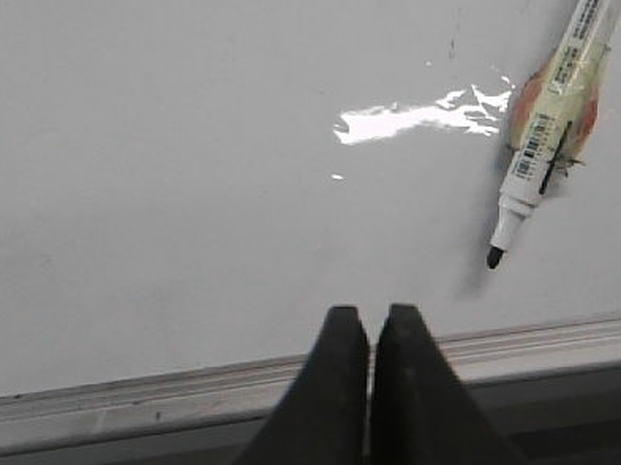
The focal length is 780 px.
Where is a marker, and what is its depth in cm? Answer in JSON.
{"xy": [555, 109], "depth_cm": 27.4}
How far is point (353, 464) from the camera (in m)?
0.075
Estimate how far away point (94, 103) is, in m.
0.280
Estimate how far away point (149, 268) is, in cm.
27.9
